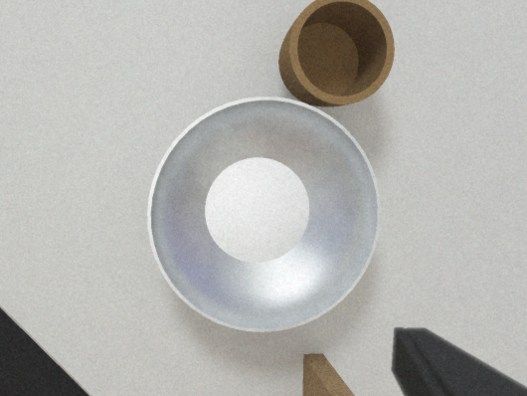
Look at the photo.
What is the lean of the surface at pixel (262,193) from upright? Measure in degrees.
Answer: about 90 deg
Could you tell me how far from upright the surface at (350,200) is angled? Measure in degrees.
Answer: about 48 deg
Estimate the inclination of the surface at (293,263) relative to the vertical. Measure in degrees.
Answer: about 65 deg
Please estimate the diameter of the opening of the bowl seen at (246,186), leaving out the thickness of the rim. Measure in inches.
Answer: about 5.3 inches
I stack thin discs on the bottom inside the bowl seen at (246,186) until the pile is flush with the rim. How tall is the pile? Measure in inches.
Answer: about 1.4 inches
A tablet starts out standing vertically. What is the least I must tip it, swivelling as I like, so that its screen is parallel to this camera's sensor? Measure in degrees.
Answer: about 79 deg
